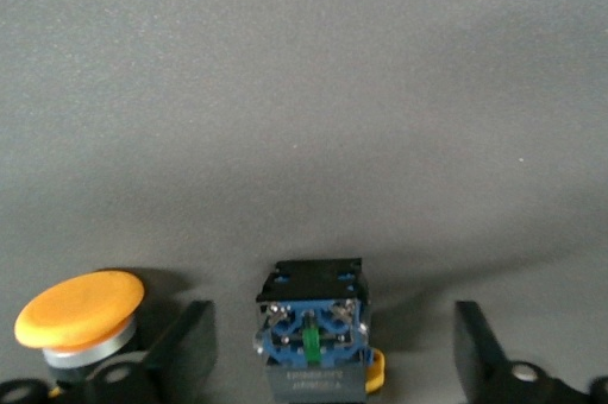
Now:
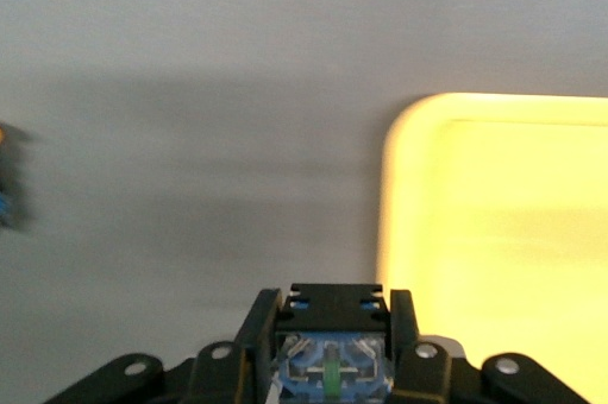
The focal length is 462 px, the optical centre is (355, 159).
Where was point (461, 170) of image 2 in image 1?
out of view
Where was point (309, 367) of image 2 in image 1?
moved
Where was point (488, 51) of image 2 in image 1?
out of view
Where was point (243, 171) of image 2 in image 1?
[580, 229]
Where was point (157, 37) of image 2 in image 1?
[380, 30]
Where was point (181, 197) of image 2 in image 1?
hidden
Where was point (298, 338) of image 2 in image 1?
moved
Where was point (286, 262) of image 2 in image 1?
out of view
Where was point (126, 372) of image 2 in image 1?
on the gripper
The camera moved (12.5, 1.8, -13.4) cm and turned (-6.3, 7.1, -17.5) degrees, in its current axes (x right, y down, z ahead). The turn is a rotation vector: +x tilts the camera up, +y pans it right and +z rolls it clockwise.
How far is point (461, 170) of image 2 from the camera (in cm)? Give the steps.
In image 1: out of view, so can't triangulate
Estimated depth ≈ 29.7 cm
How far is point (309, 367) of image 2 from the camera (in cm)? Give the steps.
In image 1: it moved, so can't triangulate
Estimated depth ≈ 13.9 cm
